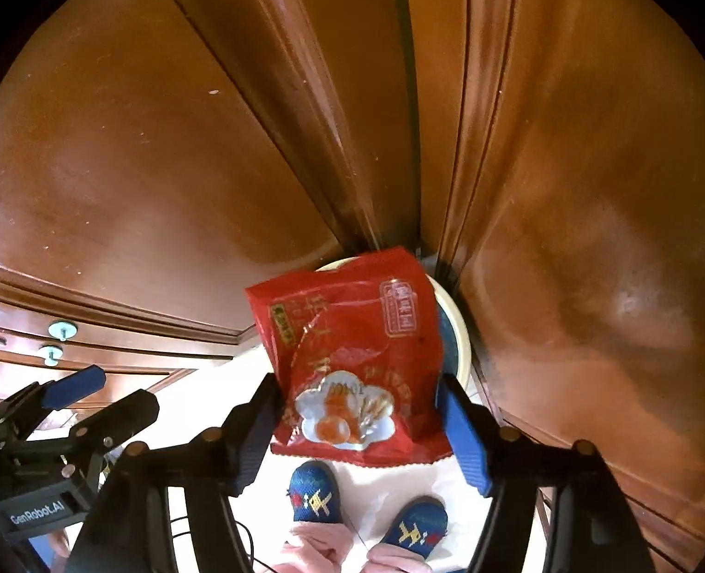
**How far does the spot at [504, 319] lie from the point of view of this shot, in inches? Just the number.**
8

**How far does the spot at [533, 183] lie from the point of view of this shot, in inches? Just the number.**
4

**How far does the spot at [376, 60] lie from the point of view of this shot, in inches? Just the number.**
5

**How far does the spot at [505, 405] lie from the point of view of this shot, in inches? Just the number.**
12

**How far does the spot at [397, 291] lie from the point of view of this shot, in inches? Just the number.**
4

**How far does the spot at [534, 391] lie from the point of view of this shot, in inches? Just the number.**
7

